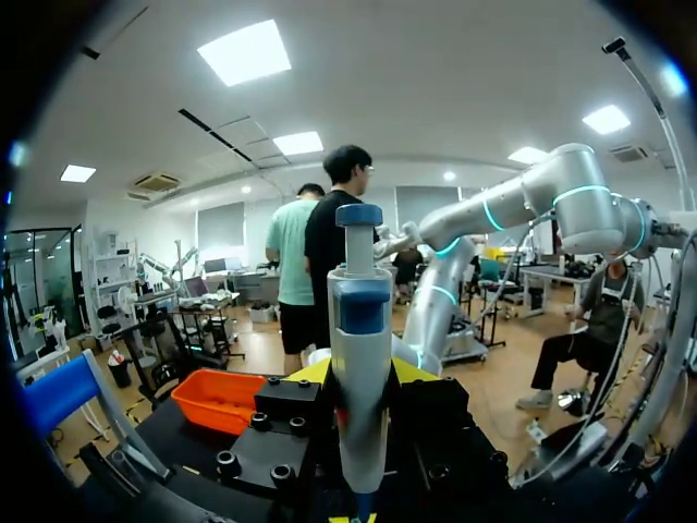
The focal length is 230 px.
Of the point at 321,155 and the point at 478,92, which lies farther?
the point at 321,155

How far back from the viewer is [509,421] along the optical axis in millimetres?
1069

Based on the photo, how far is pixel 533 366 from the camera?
158.8 centimetres

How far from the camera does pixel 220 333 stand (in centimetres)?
240.1

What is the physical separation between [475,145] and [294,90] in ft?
8.855

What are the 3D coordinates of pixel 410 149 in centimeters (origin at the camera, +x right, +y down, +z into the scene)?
(78.5, -193.3, 321.2)

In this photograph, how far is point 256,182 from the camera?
3799mm

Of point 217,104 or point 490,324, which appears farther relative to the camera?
point 490,324

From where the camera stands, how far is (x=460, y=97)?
1.684 m

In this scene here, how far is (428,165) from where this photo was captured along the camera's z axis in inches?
143.19

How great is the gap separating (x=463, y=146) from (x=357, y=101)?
6.335 ft

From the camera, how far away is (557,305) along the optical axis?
298.1 centimetres

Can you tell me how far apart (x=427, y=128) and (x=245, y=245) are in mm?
4692

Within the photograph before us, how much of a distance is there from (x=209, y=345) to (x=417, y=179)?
4.701 m

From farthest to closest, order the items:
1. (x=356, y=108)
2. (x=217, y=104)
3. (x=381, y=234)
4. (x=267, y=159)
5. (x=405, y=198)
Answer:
(x=405, y=198) > (x=267, y=159) > (x=381, y=234) > (x=356, y=108) > (x=217, y=104)

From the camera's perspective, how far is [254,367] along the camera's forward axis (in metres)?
2.060

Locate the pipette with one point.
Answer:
(359, 361)

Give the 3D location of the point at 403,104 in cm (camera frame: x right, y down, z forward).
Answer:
(45.6, -177.3, 192.6)
